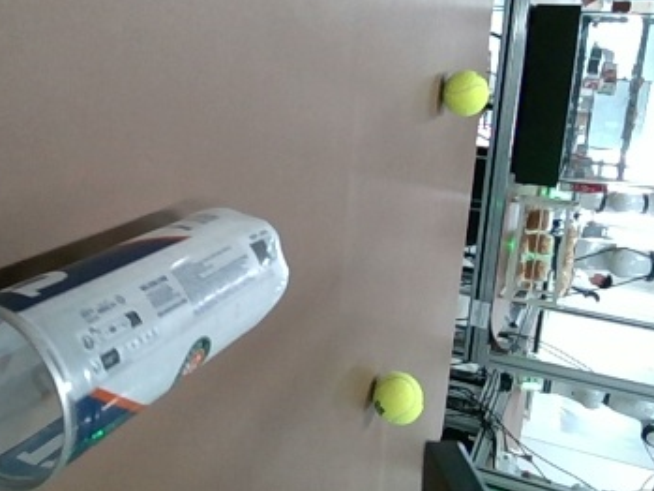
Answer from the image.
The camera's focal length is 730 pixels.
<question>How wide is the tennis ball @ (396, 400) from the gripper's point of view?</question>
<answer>Width-wise, the tennis ball @ (396, 400) comes in at 6.3 cm.</answer>
